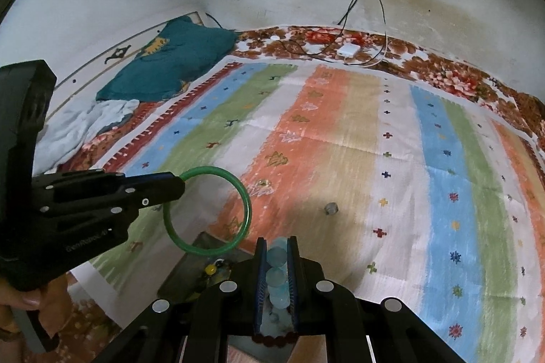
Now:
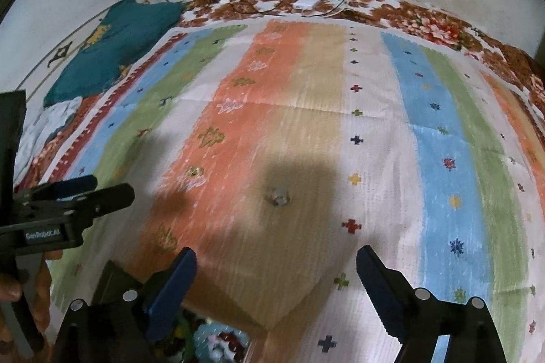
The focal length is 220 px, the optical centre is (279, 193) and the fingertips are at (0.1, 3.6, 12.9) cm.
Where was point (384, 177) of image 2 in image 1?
[404, 203]
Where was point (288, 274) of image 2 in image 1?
[335, 261]
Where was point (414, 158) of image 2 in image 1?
[426, 191]
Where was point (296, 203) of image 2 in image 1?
[341, 214]
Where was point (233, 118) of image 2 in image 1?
[293, 147]
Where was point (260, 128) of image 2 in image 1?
[315, 158]
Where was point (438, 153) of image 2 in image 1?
[445, 189]
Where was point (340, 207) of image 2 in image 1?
[371, 220]
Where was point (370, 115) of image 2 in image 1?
[396, 157]
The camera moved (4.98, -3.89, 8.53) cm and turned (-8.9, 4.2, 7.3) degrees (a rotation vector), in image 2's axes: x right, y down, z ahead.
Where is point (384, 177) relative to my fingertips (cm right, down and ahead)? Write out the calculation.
Same point in image 1: (404, 203)
Lens distortion: large, but it mostly cancels out here
Without the rotation = (404, 203) rotated by (8.9, -4.2, -7.3) degrees = (383, 154)
Disparity in y = 154 - 177 = -23 px
Pixels from centre = 154 - 193 = -39 px
Depth = (focal length · move down - pixels from centre · move ahead) / disparity = (220 · (-3.89) - (-39) · 8.53) / (-23) = (-855.8 - (-332.67)) / (-23) = -523.13 / (-23) = 22.7 cm
Right of the camera ≈ 11.8 cm
Down from the camera ≈ -1.8 cm
From the fingertips = (right, down, depth) - fingertips = (11.8, -1.8, 22.7) - (0.1, 3.6, 12.9) = (11.7, -5.4, 9.8) cm
Would closing now pinch that exact spot? no
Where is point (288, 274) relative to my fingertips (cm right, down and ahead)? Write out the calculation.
Same point in image 1: (335, 261)
Lens distortion: small
Without the rotation = (335, 261) rotated by (8.9, -4.2, -7.3) degrees = (322, 218)
Disparity in y = 218 - 274 = -56 px
Pixels from centre = 218 - 193 = 25 px
Depth = (focal length · move down - pixels from centre · move ahead) / disparity = (220 · (-3.89) - 25 · 8.53) / (-56) = (-855.8 - 213.25) / (-56) = -1069.05 / (-56) = 19.1 cm
Right of the camera ≈ 0.8 cm
Down from the camera ≈ 7.5 cm
From the fingertips = (right, down, depth) - fingertips = (0.8, 7.5, 19.1) - (0.1, 3.6, 12.9) = (0.7, 3.9, 6.2) cm
Would closing now pinch that exact spot? no
